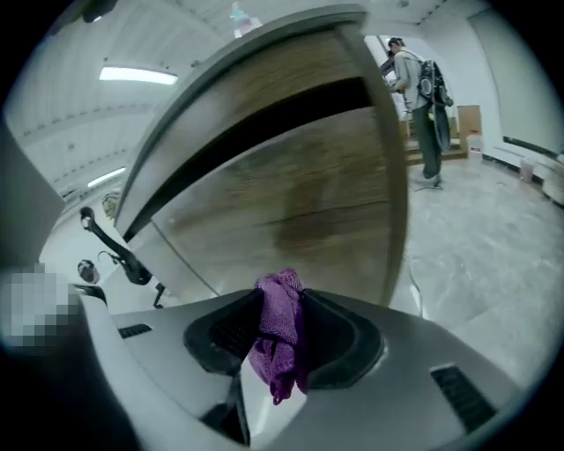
Q1. What depth does the camera see point 169,278 at? Give it in cm. A rough figure will do. Say it as you would aloud.
A1. thirty-four centimetres

Q2. Looking at this photo, would you say point 256,225 is nearer to the camera than the cabinet doors at pixel 300,195?
A2. no

Q3. Which is at a greater distance from the camera, point 218,175 or point 263,255?
A3. point 263,255

Q4. Which of point 298,214 and point 303,305 is at the front, depth-wise?
A4. point 303,305

Q5. i need the depth for point 269,299
Give it in cm. A rough figure will do. Say it as you would aloud.
A5. ten centimetres

Q6. How long would a straight line from the cabinet doors at pixel 300,195 to point 269,299 be? Give it in cm. A rough figure will do. Say it as you would aloud.
A6. nine centimetres

Q7. Report the point-to-point distance between point 303,305 and point 298,214. Give it in cm. A rough figure will do. Say it as you would aloud.
A7. eight centimetres

Q8. Estimate the true distance between point 218,175 and point 263,255. Give it in cm. A rough figure will do. Say it as you would aloud.
A8. eleven centimetres

